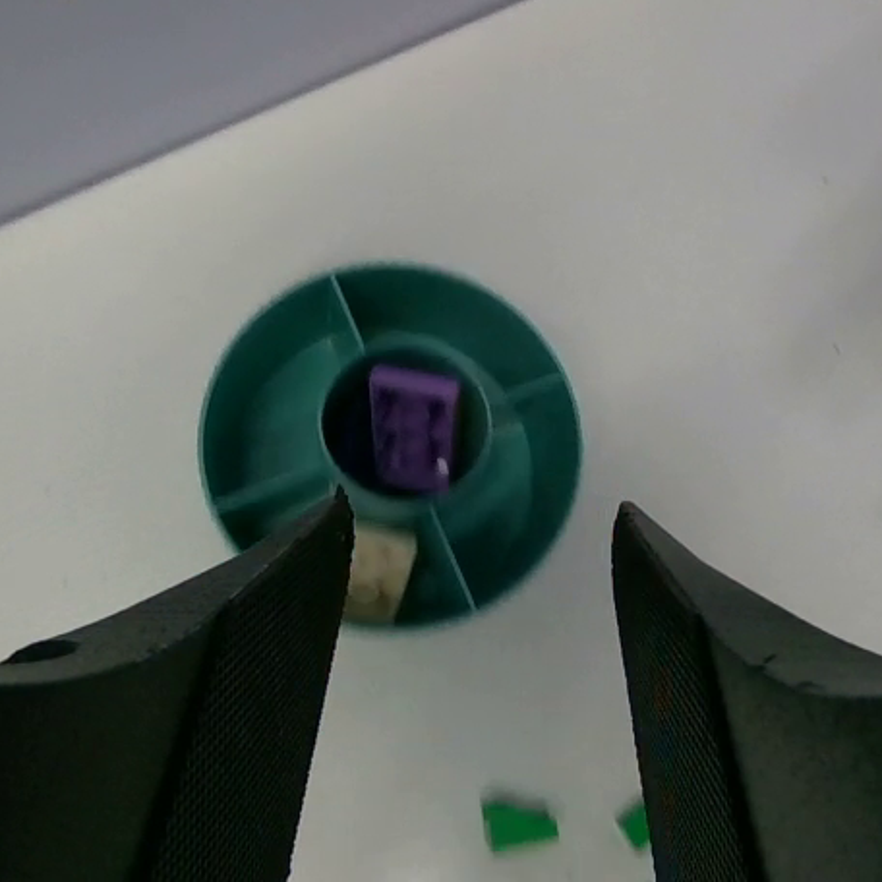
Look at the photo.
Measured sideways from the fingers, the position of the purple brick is 2.8 cm to the left.
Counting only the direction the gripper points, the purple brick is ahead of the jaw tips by 9.5 cm.
